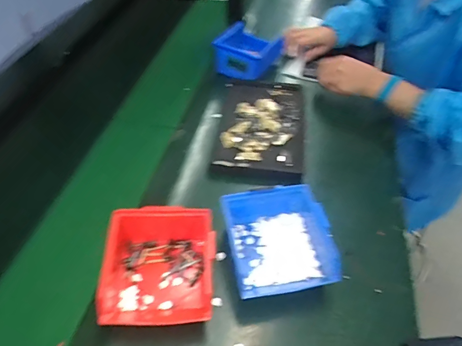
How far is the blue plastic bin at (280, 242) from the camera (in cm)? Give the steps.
Edge pixels: (272, 187), (294, 292)
Physical size: about 14.0 cm
Size in pixels = sqrt((294 - 272)^2 + (292 - 187)^2) = 107 px
Focal length: about 370 px
Depth = focal length * physical size / size in pixels = 370 * 14.0 / 107 = 48.4 cm
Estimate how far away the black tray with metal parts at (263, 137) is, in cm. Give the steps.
Edge pixels: (257, 81), (258, 178)
Physical size: about 17.5 cm
Size in pixels = sqrt((258 - 257)^2 + (178 - 81)^2) = 97 px
Depth = focal length * physical size / size in pixels = 370 * 17.5 / 97 = 66.8 cm
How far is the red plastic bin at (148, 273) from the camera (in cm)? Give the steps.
Edge pixels: (99, 270), (212, 270)
Physical size: about 13.9 cm
Size in pixels = 212 - 99 = 113 px
Depth = focal length * physical size / size in pixels = 370 * 13.9 / 113 = 45.5 cm
